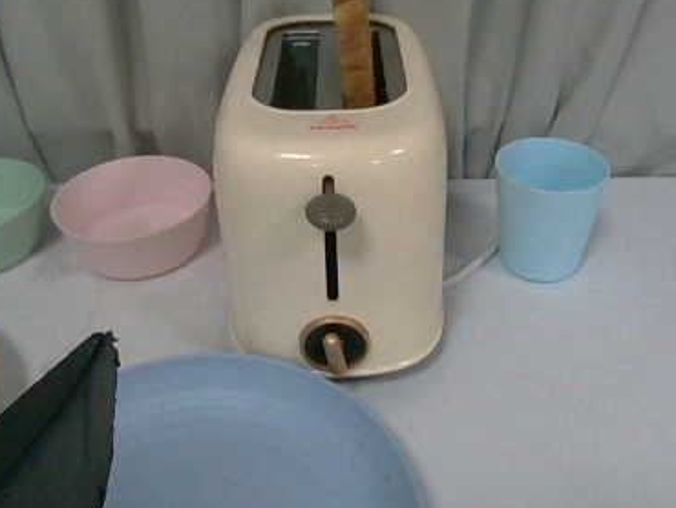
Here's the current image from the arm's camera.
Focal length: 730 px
How big is the sideways gap from the hand to the light blue plate at [254, 494], and which way?
Answer:
Left by 4.5 centimeters
Where does the light blue plate at [254, 494] lie vertically with respect to the gripper's line of approach, according to the wrist camera?
Answer:
Down by 25.5 centimeters
How much more must the gripper move forward for its fingers to be level with the light blue plate at [254, 494]?
Answer:
16.1 centimeters
